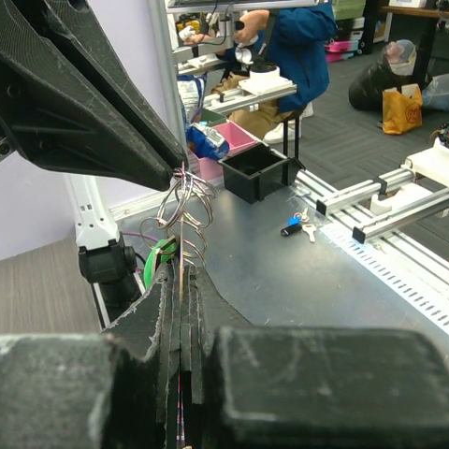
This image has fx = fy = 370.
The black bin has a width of 17.5 cm.
